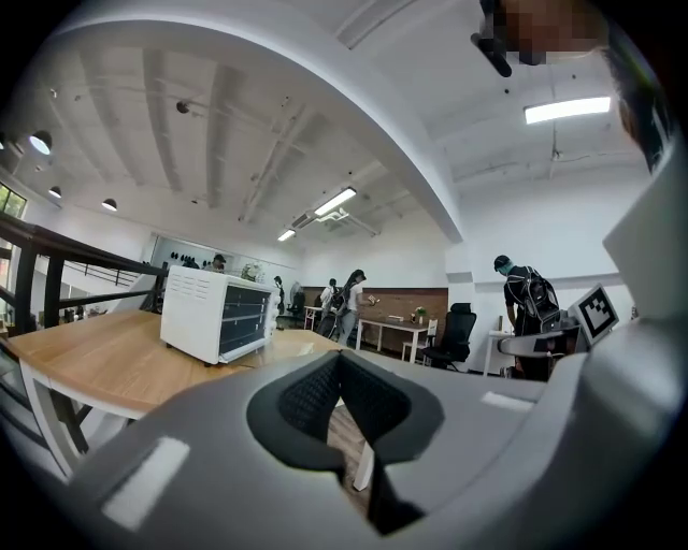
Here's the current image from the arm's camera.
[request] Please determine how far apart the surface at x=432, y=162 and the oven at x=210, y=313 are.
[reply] Roughly 2.36m in a straight line.
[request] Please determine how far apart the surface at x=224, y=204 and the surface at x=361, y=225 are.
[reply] Roughly 4.70m in a straight line.
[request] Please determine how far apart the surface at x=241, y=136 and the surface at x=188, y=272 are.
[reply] Roughly 3.41m in a straight line.
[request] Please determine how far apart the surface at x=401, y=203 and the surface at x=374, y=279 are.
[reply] Roughly 1.87m in a straight line.
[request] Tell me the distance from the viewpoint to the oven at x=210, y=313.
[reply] Roughly 0.36m from the viewpoint.
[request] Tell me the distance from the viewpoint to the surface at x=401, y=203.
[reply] Depth: 3.28m.
